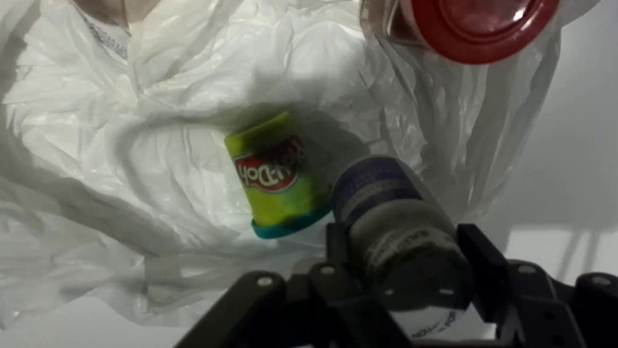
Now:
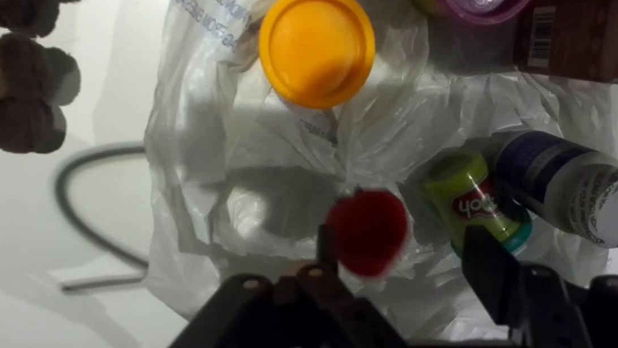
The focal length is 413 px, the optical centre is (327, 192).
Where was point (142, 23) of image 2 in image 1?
out of view
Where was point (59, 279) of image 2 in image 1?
out of view
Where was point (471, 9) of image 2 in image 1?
out of view
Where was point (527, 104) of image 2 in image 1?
[375, 70]
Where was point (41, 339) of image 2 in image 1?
out of view
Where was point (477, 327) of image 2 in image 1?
hidden
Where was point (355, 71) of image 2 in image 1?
out of view
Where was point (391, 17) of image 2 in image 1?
out of view
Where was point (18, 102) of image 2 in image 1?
out of view
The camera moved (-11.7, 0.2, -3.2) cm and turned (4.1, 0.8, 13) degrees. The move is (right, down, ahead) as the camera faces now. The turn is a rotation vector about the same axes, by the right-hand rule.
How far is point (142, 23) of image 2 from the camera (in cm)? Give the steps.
In image 1: out of view, so can't triangulate
Depth by eye ~ 21.4 cm
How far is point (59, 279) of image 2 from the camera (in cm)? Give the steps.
In image 1: out of view, so can't triangulate
Depth by eye ~ 25.9 cm
